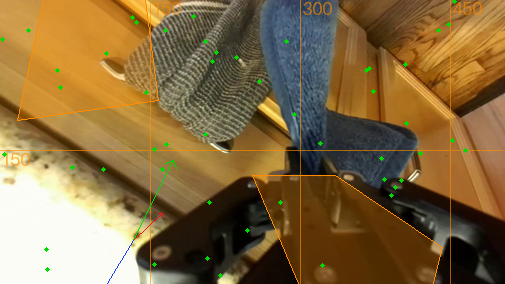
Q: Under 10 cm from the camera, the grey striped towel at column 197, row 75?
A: no
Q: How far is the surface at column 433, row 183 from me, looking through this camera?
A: 52.0 cm from the camera.
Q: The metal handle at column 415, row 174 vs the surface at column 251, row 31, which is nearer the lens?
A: Closer: the surface at column 251, row 31
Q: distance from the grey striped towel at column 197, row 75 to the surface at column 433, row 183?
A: I'd say 48.8 cm.
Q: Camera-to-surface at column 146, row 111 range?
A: 22.9 cm from the camera.
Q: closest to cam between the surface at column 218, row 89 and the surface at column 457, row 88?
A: It looks like the surface at column 218, row 89 is nearer.
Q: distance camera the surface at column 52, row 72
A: About 20.0 cm from the camera.
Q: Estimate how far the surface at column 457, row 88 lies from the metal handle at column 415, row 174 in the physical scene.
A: It's about 73.8 cm.
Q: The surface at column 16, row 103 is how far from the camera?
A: 17.6 cm.
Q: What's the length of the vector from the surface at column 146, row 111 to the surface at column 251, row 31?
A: I'd say 14.0 cm.
